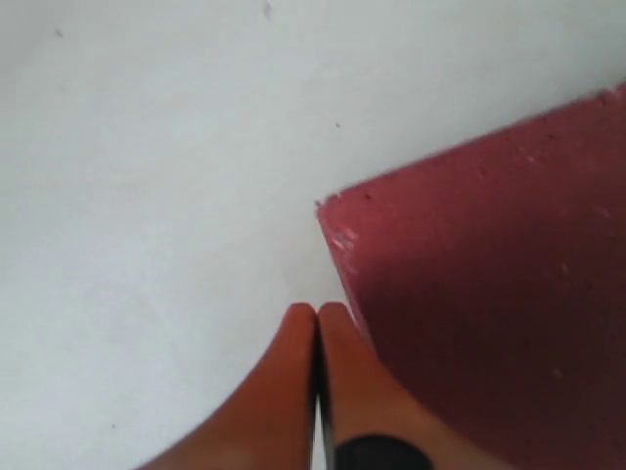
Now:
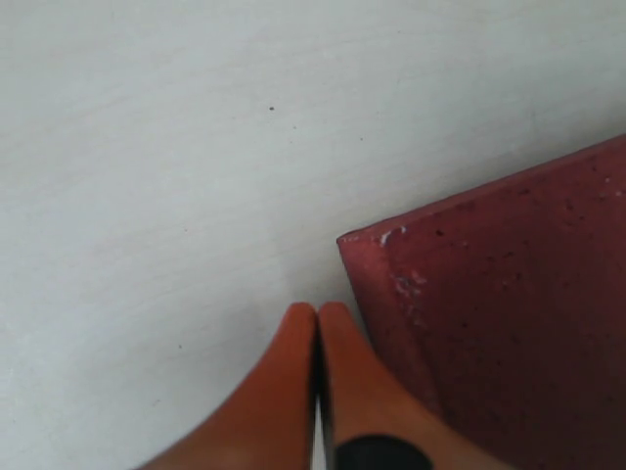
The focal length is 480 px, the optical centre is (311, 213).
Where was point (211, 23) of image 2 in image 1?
[297, 80]
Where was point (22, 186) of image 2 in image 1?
[170, 219]
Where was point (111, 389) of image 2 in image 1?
[244, 369]
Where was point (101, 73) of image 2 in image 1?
[219, 130]
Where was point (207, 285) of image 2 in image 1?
[309, 286]
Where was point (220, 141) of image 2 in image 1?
[311, 172]
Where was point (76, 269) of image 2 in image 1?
[212, 279]
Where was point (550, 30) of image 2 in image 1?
[592, 45]
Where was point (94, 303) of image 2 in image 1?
[227, 304]
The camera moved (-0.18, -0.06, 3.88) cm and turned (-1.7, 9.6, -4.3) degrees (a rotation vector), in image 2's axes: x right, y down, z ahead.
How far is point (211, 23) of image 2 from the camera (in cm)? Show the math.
Match in image 1: (297, 80)
Lens distortion: small
Without the rotation = (297, 80) rotated by (1.7, -9.6, 4.3) degrees = (226, 58)
Disparity in y = 58 - 23 = 35 px
Pixels from centre = 58 - 213 = -155 px
Depth = (focal length × move down - pixels from centre × move ahead) / disparity = (480 × (-0.06) - (-155) × 3.88) / 35 = (-28.8 - (-601.4)) / 35 = 572.6 / 35 = 16.4 cm
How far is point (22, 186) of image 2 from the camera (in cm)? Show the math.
Match in image 1: (170, 219)
Lens distortion: small
Without the rotation = (170, 219) rotated by (1.7, -9.6, 4.3) degrees = (78, 190)
Disparity in x = 78 - 22 = 56 px
Pixels from centre = 78 - 311 = -233 px
Depth = (focal length × move right - pixels from centre × move ahead) / disparity = (480 × (-0.18) - (-233) × 3.88) / 56 = (-86.4 - (-904.04)) / 56 = 817.64 / 56 = 14.6 cm
